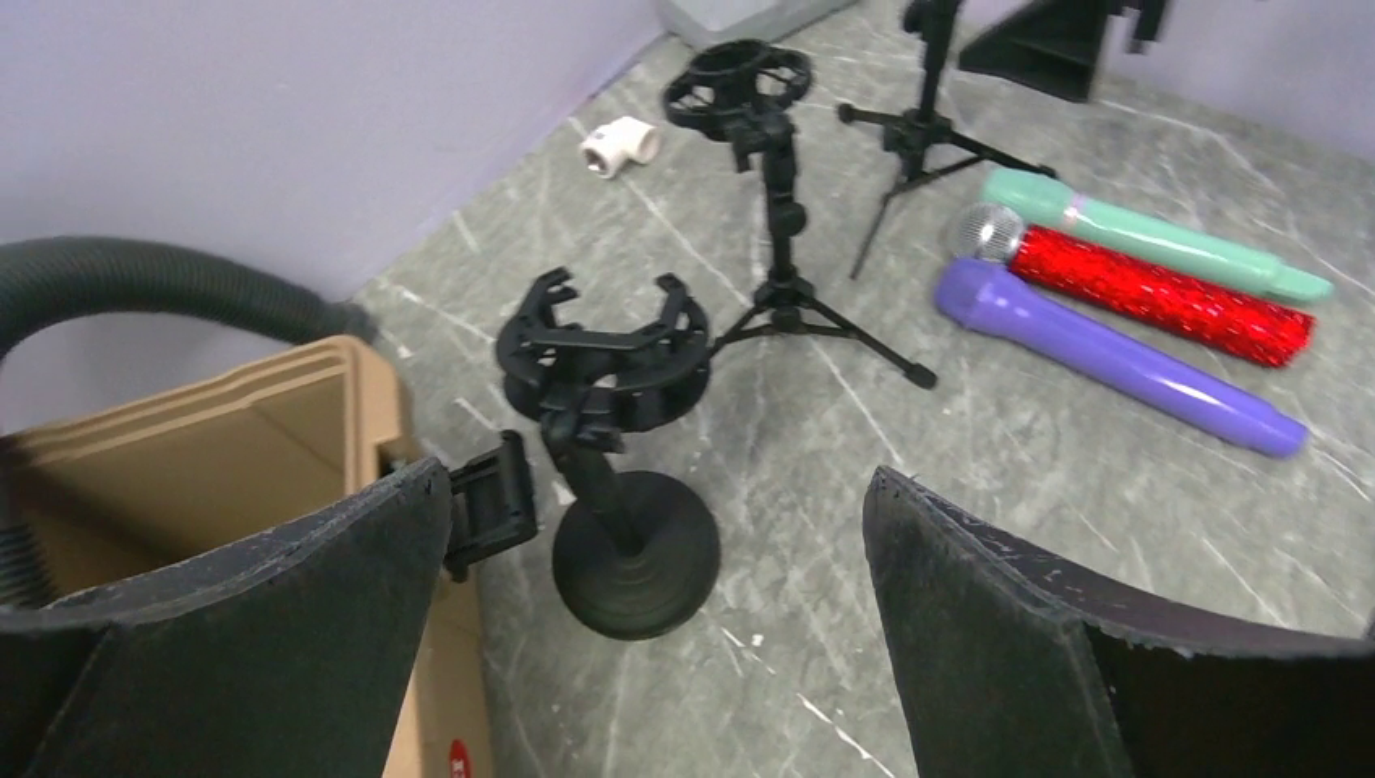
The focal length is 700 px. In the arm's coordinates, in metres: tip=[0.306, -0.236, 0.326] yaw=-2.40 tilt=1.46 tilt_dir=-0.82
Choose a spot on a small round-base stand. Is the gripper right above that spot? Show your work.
Small round-base stand: pixel (638, 538)
Going straight down, the gripper lands at: (743, 707)
Error right in the picture ≈ -0.060 m
Error up in the picture ≈ 0.092 m
Picture right, in the arm's axes = (cos(yaw), sin(yaw)) = (cos(-2.40), sin(-2.40)) = (-0.737, -0.675)
Picture up, in the arm's axes = (-sin(yaw), cos(yaw)) = (0.675, -0.737)
Move = error right · picture right + error up · picture up = -0.060 · (-0.737, -0.675) + 0.092 · (0.675, -0.737) = (0.106, -0.027) m
Goal = tip + move = (0.306, -0.236) + (0.106, -0.027) = (0.412, -0.263) m
Length of the move = √(0.106² + (-0.027)²) = 0.109 m
Lined up (within 0.02 m)? 0.109 ≥ 0.02, so no
